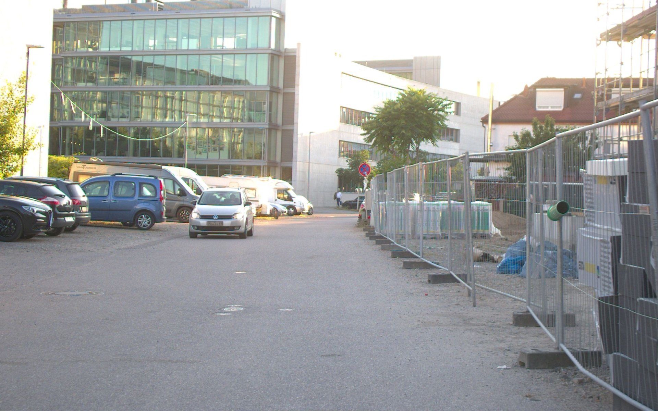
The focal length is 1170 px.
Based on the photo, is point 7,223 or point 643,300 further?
point 7,223

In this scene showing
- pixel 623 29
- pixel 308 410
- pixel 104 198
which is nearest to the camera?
pixel 308 410

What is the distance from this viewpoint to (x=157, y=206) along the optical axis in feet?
130

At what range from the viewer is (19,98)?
41.1m

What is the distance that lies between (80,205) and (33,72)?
1492 cm

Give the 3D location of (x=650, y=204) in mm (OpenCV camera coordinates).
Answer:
(1965, 18, 7135)

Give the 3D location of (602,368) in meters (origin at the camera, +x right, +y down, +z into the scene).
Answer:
(2.33, 1.40, 9.90)

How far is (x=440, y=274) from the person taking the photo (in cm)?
2084

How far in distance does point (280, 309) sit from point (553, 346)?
418 cm

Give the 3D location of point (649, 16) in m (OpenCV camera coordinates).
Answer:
(8.33, -4.73, 30.32)

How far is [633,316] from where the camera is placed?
7708 millimetres

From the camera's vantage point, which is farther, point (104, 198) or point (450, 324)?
point (104, 198)

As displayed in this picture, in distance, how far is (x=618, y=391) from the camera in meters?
7.92

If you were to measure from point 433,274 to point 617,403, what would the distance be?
1237 cm

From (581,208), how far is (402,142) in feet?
151

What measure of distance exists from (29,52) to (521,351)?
1432 inches

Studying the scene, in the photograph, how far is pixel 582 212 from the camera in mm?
9250

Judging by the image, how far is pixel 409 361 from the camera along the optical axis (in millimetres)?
10372

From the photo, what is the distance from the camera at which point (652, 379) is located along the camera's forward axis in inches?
286

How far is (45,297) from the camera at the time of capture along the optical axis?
51.6 ft

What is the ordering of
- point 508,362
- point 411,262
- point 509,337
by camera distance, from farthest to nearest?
point 411,262 → point 509,337 → point 508,362

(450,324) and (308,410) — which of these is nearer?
(308,410)

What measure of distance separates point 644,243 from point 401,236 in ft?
78.4
